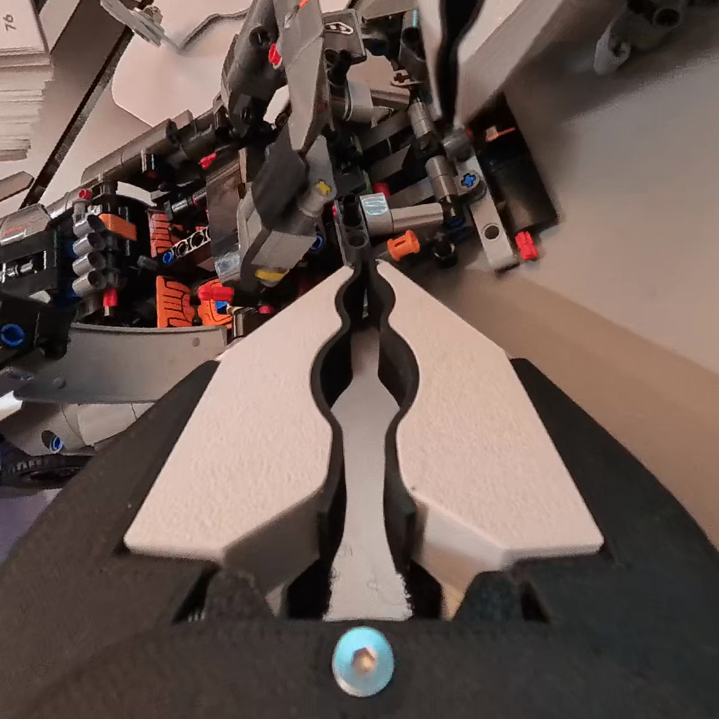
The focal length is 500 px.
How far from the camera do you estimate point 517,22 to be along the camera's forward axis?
11.5 cm

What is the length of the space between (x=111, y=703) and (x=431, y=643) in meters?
0.031

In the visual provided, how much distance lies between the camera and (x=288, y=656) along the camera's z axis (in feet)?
0.172

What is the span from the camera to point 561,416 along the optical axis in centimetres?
8.3

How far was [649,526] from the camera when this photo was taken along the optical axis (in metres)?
0.067

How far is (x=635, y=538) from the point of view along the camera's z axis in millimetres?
66

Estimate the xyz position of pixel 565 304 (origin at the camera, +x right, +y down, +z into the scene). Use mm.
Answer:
(63, -18, 148)

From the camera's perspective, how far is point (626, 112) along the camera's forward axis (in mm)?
148

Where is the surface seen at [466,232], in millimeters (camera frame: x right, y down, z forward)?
(36, -43, 159)

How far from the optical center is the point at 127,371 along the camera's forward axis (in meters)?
0.152

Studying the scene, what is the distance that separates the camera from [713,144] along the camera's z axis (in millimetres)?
134

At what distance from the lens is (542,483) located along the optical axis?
73 mm

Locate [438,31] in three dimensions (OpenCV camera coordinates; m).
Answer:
(0.022, -0.090, 0.128)
